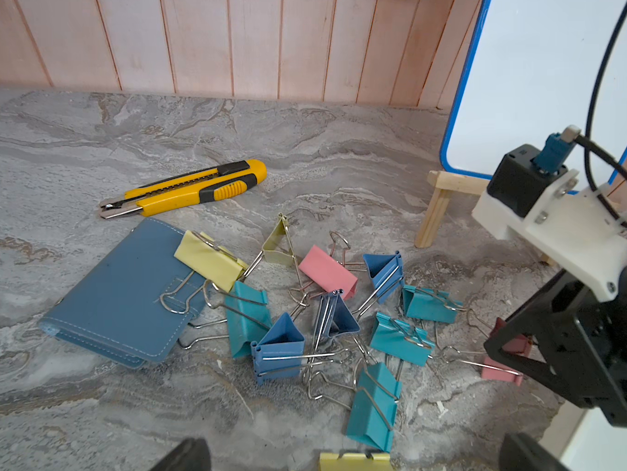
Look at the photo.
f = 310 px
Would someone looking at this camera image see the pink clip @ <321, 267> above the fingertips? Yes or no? yes
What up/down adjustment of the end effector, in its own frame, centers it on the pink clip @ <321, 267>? 3.3 cm down
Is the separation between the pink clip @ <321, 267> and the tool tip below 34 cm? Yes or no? yes
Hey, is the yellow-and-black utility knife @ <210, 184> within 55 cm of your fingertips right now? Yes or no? yes
